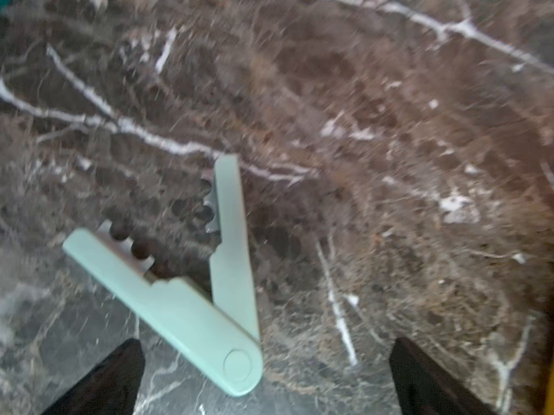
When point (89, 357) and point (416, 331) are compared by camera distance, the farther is point (416, 331).
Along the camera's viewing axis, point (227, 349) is 15.4 cm out.
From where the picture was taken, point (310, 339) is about 18.4 cm away.
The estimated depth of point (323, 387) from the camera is 18.0 cm.
